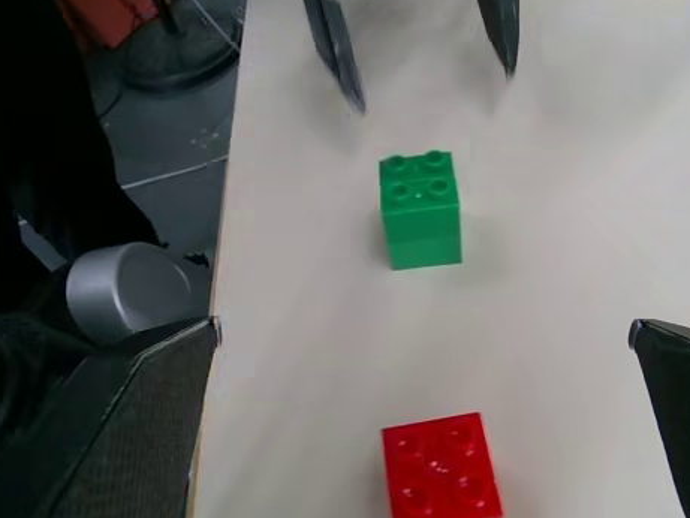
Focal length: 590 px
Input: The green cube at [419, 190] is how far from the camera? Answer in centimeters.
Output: I'd estimate 23.6 cm.
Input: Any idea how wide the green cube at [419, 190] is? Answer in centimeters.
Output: The green cube at [419, 190]: about 3.0 cm.
